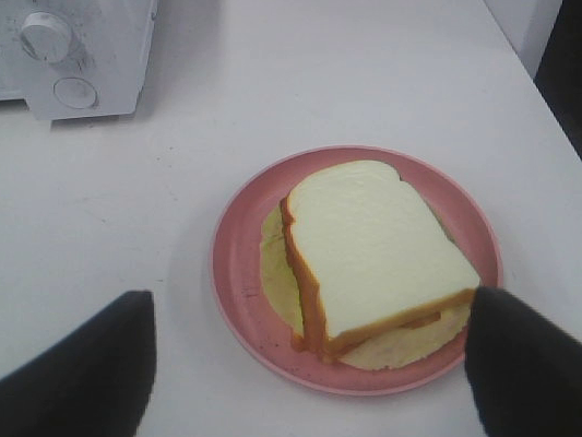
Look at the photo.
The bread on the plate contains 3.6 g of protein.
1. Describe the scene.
A pink plate holding white bread with a brown crust and a yellowish layer beneath it sits on a white surface. A grey object with round knob-like parts stands at the upper left. Two dark, blurry shapes, likely the gripper's fingers, show at the lower left and right.
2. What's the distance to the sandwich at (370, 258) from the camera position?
0.365m
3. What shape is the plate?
Round.
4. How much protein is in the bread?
The bread contains 3.6 g of protein.
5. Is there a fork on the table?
No, there isn't.
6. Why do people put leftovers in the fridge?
The cold slows the growth of bacteria, so the food keeps longer.
